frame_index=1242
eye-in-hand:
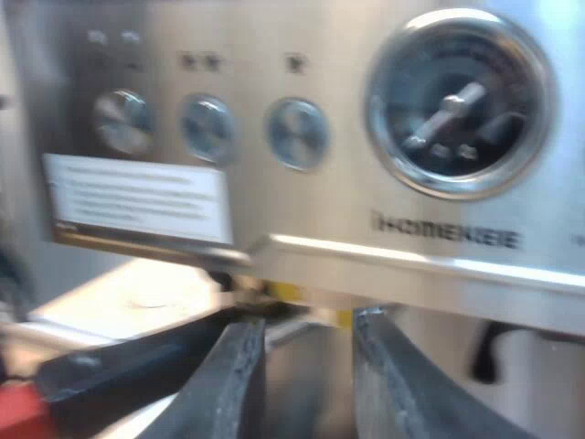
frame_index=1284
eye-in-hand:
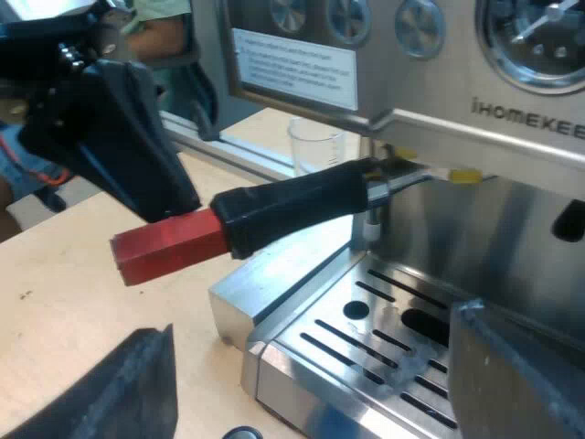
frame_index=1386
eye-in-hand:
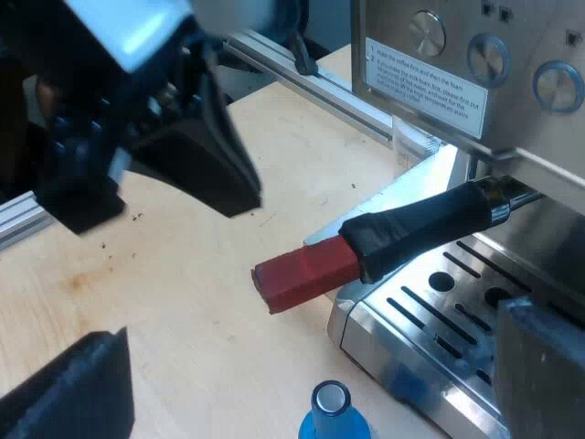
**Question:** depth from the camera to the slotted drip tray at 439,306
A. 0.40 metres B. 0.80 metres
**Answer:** A.

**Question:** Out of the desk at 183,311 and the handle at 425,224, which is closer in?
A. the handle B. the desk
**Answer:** A.

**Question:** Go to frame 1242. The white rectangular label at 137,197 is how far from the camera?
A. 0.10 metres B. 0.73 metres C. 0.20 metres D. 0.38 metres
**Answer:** C.

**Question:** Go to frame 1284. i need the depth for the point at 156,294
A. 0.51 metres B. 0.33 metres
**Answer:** A.

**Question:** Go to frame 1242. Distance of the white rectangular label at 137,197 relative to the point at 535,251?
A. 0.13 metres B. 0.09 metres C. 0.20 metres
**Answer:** A.

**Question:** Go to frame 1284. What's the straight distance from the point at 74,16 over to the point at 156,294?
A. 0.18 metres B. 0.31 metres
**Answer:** B.

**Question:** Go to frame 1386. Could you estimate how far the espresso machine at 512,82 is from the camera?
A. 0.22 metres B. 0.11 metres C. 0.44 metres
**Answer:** A.

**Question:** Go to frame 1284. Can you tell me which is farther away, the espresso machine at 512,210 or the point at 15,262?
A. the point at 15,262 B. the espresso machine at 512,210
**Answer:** A.

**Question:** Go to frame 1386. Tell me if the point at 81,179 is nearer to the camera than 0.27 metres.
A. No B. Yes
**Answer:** B.

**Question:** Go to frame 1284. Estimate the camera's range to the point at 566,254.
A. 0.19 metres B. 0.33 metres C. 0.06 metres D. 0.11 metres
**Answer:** B.

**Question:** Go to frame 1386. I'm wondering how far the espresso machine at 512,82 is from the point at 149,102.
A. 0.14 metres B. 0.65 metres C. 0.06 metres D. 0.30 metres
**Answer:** A.

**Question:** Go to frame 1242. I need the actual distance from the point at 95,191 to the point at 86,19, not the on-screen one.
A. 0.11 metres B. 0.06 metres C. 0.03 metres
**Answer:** B.

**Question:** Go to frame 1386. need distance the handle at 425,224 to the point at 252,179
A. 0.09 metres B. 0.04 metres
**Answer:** A.

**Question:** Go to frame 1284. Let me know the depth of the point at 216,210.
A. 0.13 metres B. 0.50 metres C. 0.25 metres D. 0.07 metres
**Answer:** C.

